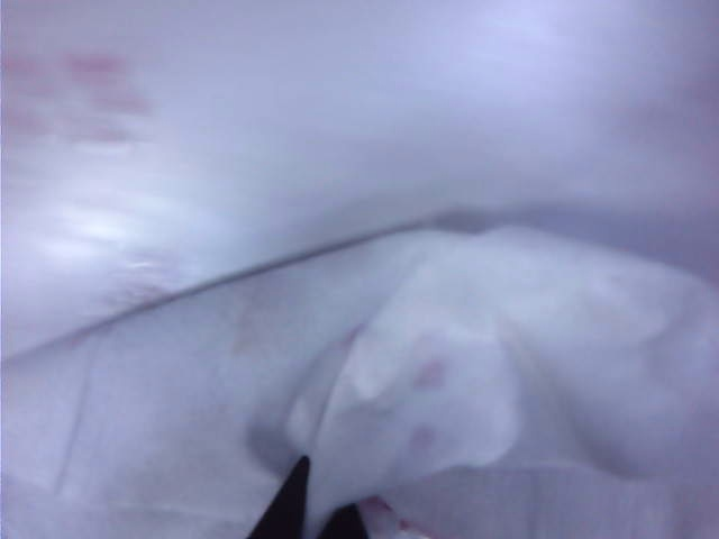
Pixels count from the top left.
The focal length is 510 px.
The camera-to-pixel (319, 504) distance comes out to 83 millimetres.
